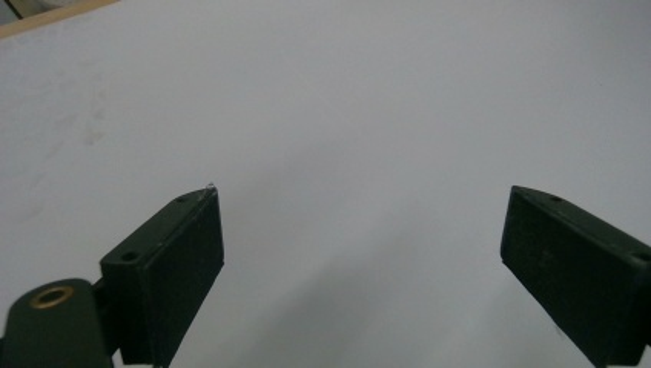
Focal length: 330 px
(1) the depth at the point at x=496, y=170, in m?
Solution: Depth: 0.176 m.
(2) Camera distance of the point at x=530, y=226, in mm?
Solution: About 85 mm.
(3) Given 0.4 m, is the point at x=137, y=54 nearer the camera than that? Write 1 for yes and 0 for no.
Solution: 1
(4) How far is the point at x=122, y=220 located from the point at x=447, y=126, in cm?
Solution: Estimated: 18.7 cm.
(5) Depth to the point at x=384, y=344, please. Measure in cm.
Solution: 12.8 cm.
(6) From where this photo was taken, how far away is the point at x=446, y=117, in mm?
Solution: About 202 mm.
